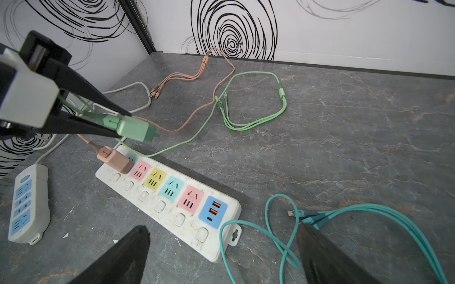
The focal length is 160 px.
Input: The camera defines the axes x right, y up, z backward. What's the position of the tan plug relative to it in cm?
Output: (-19.1, -3.2, -28.2)
Input: Express the white power strip's location in a fingertip-centered frame whose axes match the camera (x right, y up, z backward). Units: cm.
Output: (-8.0, -5.4, -15.0)
